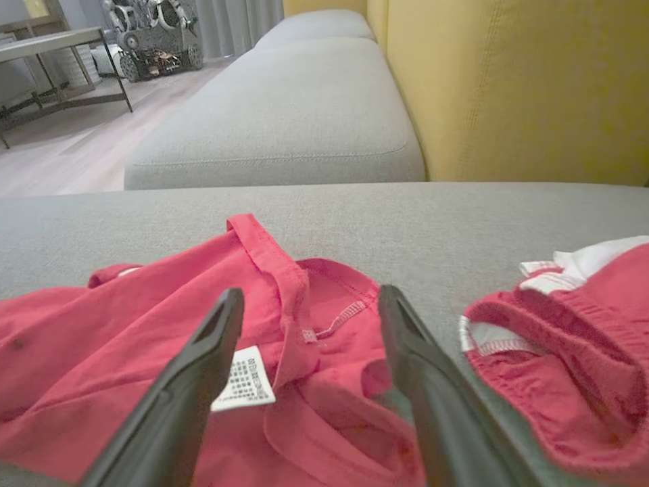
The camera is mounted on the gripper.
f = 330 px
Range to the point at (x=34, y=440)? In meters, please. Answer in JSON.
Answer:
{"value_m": 0.131}
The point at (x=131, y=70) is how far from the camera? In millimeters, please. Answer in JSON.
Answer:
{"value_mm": 2831}
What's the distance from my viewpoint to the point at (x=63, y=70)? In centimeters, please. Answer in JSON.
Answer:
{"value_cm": 253.6}
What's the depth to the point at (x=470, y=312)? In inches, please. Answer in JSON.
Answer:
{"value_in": 7.7}
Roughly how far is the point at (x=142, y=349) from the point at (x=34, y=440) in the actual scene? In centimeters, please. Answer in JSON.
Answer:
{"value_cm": 6.2}
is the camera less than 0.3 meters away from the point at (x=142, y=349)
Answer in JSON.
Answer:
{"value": true}
